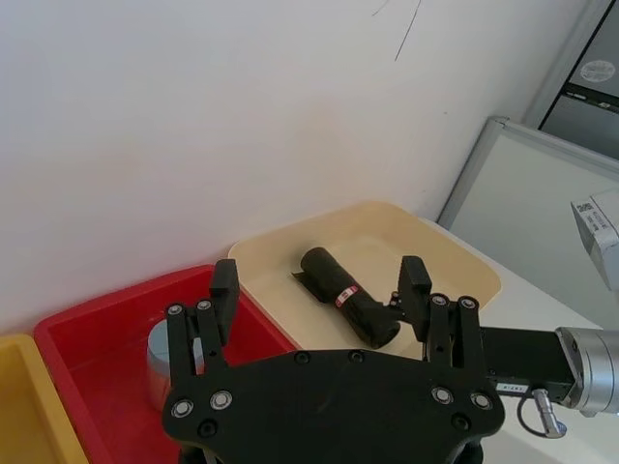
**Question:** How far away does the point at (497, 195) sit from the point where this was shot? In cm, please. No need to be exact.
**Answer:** 86

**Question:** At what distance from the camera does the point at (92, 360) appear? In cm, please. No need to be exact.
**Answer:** 38

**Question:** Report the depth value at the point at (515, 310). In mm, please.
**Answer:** 624

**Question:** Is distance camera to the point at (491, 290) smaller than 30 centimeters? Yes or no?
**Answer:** no

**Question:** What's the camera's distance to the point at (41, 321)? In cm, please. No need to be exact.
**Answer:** 34

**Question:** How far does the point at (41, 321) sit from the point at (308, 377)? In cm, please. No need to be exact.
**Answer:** 34

